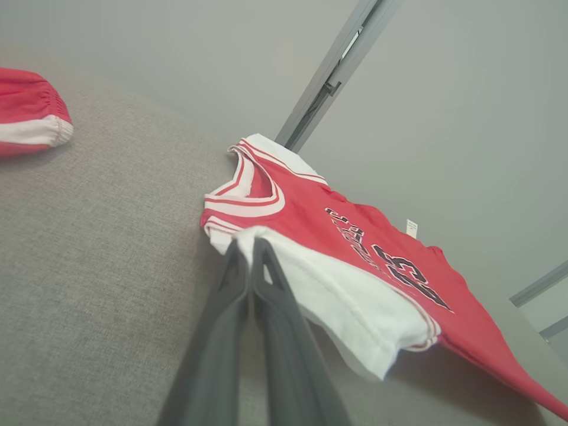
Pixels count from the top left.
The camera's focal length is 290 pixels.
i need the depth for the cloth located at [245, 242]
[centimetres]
9.5 centimetres
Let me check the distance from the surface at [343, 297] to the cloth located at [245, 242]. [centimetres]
5.0 centimetres
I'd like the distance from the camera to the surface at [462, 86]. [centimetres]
68.3 centimetres
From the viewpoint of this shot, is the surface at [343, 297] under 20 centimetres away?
yes
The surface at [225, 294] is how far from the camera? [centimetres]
7.5 centimetres
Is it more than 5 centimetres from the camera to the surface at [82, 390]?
yes
